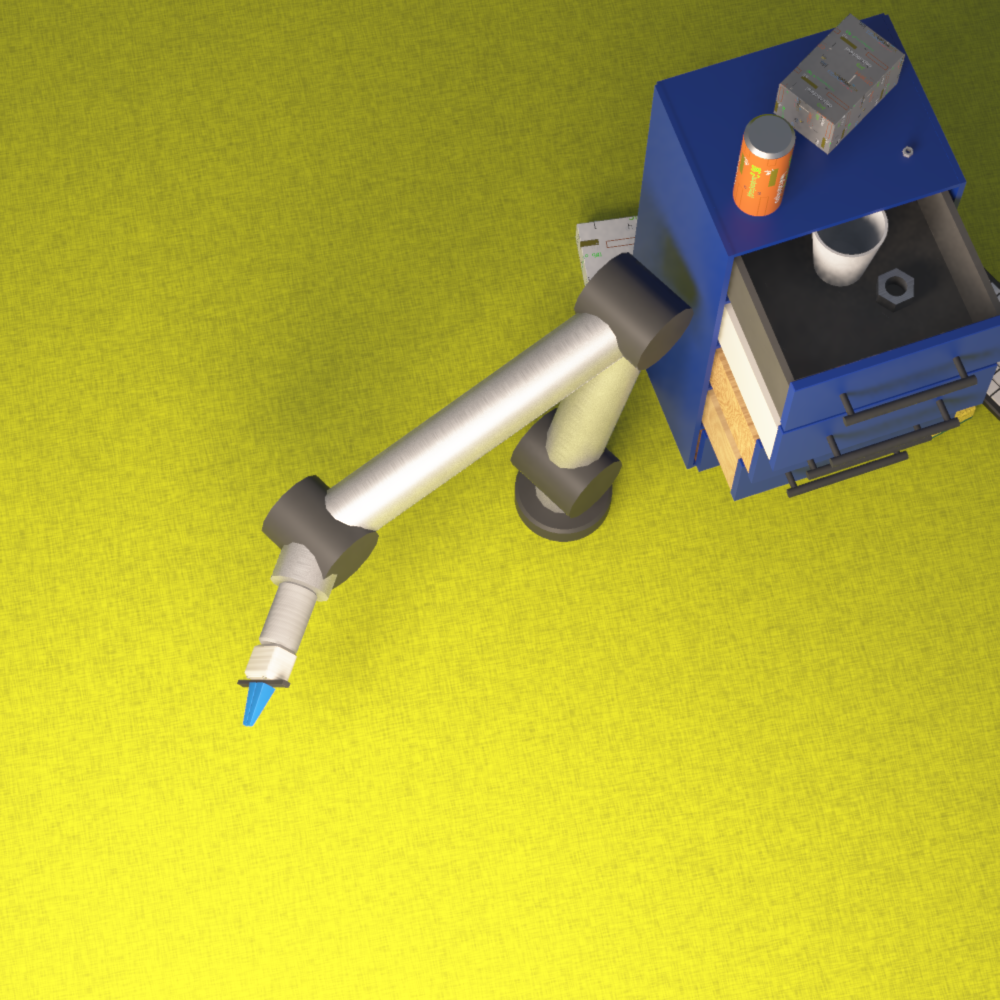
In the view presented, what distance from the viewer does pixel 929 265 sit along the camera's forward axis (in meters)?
3.331

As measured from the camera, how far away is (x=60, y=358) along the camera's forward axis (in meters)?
3.781

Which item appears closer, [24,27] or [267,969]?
[267,969]

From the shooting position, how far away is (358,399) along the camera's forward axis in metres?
3.767

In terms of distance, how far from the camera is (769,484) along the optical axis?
11.749ft

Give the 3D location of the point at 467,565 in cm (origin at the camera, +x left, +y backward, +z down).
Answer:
(4.0, -368.6, 8.0)

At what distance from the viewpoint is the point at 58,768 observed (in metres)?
3.577

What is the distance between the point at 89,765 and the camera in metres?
3.579

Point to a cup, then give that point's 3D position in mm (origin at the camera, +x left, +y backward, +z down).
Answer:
(848, 248), at (-384, -3333, -277)

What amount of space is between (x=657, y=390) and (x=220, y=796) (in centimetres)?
74.2

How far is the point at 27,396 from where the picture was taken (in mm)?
3760

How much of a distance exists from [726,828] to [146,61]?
126.4cm

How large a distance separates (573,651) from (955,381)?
660mm

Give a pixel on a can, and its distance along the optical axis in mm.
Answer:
[763,164], 3116 mm

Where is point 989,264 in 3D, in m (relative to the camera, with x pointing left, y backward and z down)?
(-0.624, -3.856, -0.300)

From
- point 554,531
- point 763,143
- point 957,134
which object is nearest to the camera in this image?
point 763,143

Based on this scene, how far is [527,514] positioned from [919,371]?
2.060 ft

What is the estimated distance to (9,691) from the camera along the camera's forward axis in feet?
11.853

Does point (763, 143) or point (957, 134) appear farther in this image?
point (957, 134)
